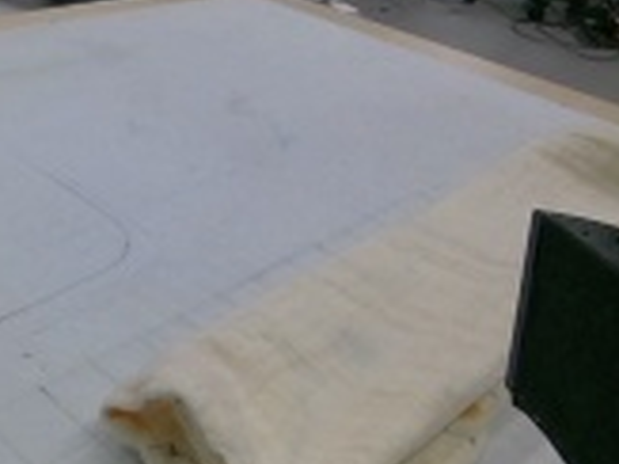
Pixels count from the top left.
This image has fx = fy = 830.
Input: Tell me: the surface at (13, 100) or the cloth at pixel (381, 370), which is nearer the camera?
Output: cloth at pixel (381, 370)
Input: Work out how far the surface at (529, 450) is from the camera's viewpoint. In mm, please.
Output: 259
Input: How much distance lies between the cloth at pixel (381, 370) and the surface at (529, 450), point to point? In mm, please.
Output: 49
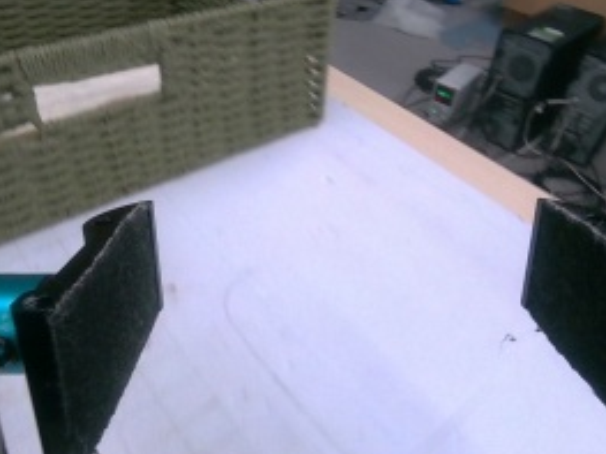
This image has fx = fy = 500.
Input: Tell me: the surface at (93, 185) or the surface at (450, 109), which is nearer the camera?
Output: surface at (93, 185)
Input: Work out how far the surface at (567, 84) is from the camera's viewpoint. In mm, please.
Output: 1600
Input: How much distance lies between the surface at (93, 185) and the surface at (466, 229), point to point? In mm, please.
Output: 271
